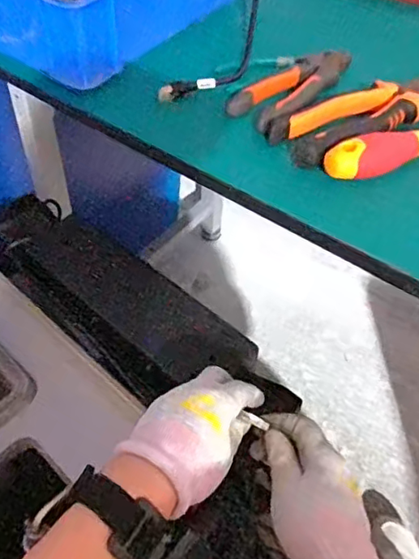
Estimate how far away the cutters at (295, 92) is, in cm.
53.0
